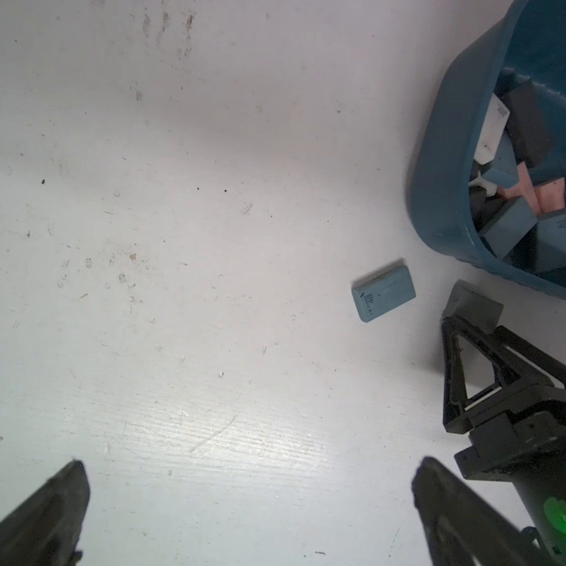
[request] Does moving the gripper forward 20 cm result in the fingertips stopping short of the grey-blue eraser at x=388, y=290? Answer in JSON.
[reply] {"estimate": false}
[request] Compared with the grey-blue eraser at x=388, y=290, is the blue eraser at x=554, y=223 further right or left in the photo? Answer in JSON.
[reply] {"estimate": "right"}
